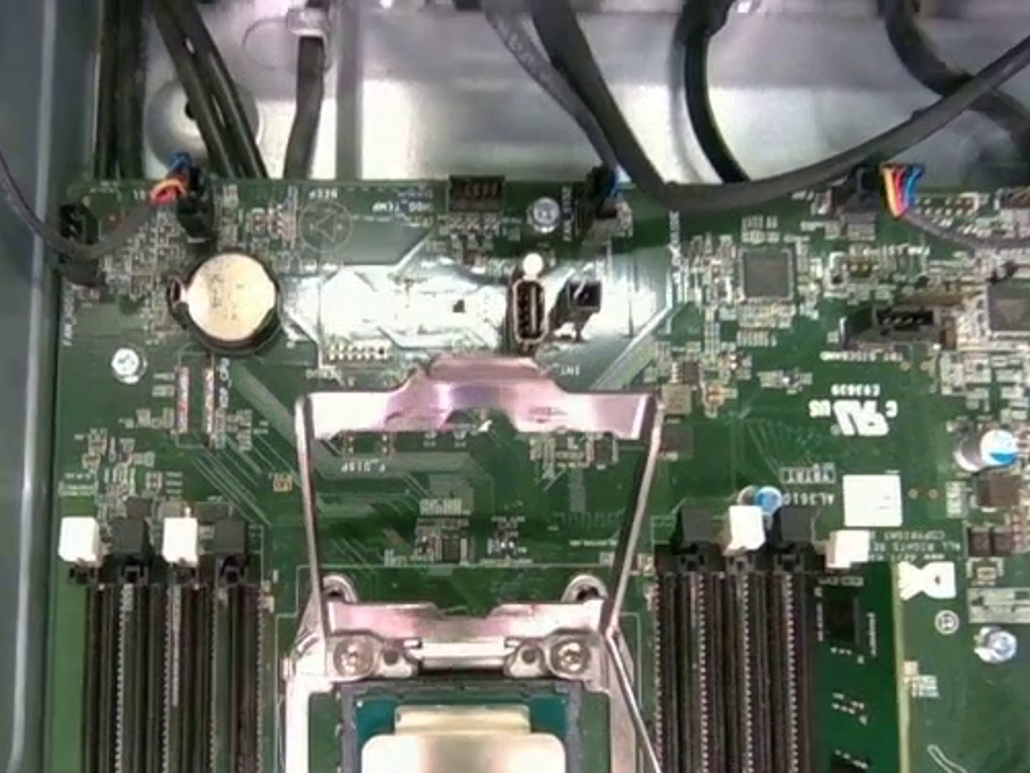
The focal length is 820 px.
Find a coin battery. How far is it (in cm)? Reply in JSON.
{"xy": [229, 303], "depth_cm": 18.0}
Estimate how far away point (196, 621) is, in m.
0.176
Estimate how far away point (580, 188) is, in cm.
18.9
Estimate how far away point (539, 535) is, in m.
0.182
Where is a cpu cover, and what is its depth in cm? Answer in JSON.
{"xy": [482, 399], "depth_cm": 12.9}
